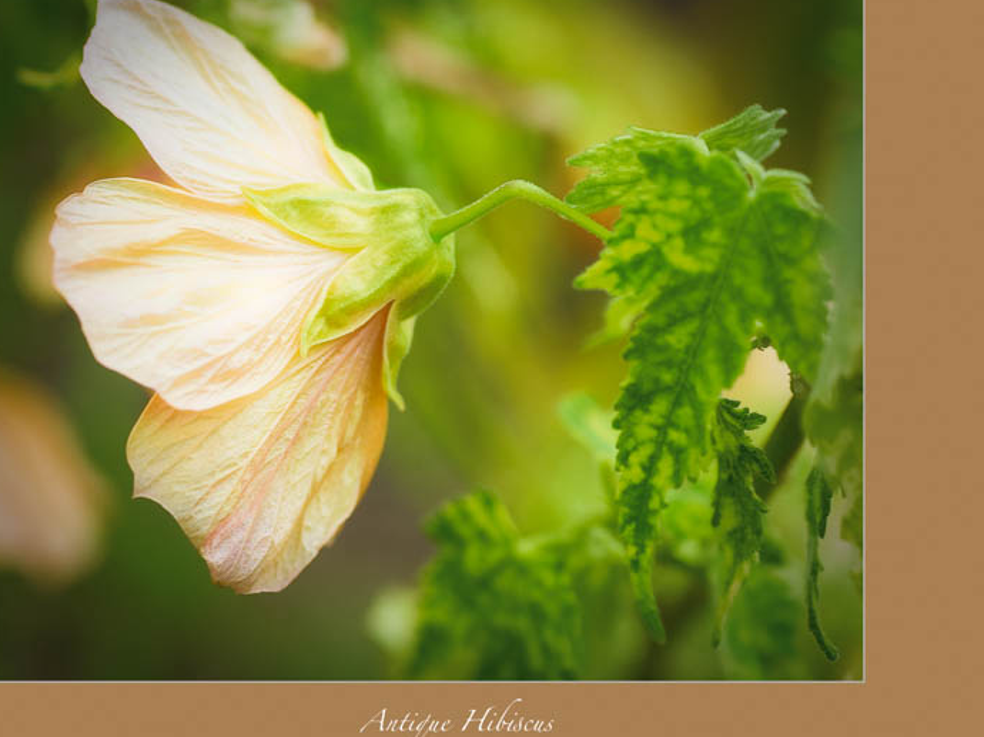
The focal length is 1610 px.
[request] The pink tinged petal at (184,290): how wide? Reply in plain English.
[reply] The pink tinged petal at (184,290): about 0.027m.
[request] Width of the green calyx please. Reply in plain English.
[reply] Just about 0.025m.
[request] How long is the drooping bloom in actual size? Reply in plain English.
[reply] Somewhere around 0.058m.
